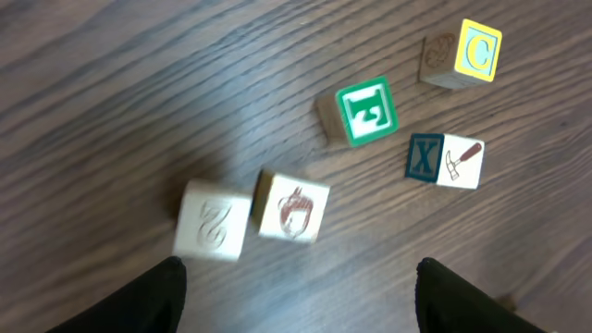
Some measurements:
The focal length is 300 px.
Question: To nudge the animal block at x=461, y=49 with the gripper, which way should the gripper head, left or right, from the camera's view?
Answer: Right

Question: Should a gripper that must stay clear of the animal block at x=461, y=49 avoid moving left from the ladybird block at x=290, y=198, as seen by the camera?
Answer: No

